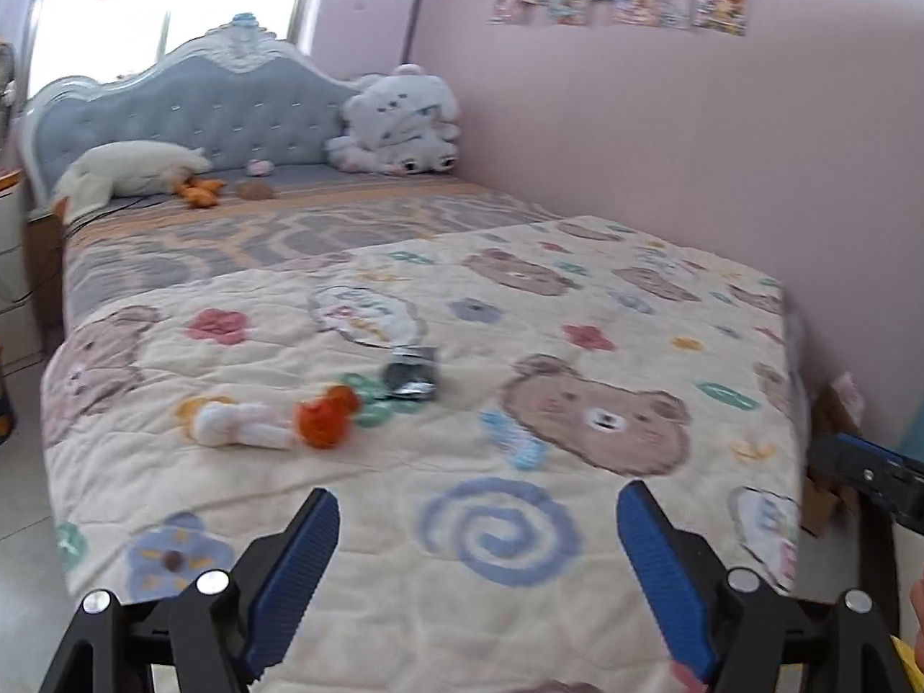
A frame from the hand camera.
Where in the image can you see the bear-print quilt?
[549, 609]

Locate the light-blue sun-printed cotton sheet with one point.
Not in the image.

